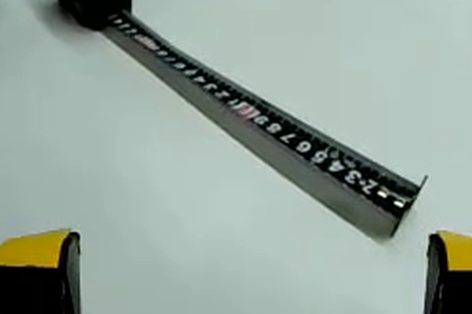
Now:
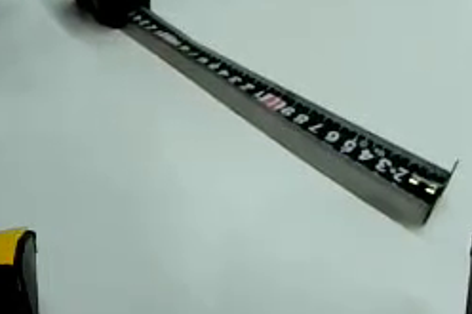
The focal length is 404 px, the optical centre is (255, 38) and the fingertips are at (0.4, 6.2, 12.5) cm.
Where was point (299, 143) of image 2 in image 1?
[271, 152]
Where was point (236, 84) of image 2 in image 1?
[212, 91]
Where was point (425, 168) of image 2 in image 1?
[394, 181]
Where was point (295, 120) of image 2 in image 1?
[268, 129]
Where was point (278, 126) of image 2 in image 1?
[251, 134]
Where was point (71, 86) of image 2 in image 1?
[50, 87]
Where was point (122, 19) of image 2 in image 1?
[103, 22]
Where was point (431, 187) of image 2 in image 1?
[399, 200]
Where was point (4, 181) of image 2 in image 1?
out of view
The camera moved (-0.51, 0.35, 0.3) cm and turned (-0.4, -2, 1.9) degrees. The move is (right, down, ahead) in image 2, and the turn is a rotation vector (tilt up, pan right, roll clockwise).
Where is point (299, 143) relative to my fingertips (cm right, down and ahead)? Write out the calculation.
Same point in image 1: (271, 152)
Lens distortion: too large to triangulate
Estimated depth ≈ 19.8 cm
Right of the camera ≈ 2.2 cm
Down from the camera ≈ 5.3 cm
From the fingertips = (right, down, depth) - fingertips = (2.2, 5.3, 19.8) - (0.4, 6.2, 12.5) = (1.8, -0.9, 7.3) cm
Between the fingers? no
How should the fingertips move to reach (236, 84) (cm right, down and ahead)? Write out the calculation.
Same point in image 1: (212, 91)
Lens distortion: small
With the camera's turn undone = (212, 91) rotated by (0.4, 2, -1.9) degrees = (228, 89)
Disparity in x = 228 - 236 = -8 px, too small to triangulate
Estimated depth ≈ 23.0 cm
Right of the camera = (x - centre x) * depth / focal length = (236 - 255) * 23.0 / 404 = -1.1 cm
Down from the camera = (y - centre y) * depth / focal length = (84 - 38) * 23.0 / 404 = 2.6 cm
From the fingertips = (right, down, depth) - fingertips = (-1.1, 2.6, 23.0) - (0.4, 6.2, 12.5) = (-1.5, -3.6, 10.5) cm
Between the fingers? no
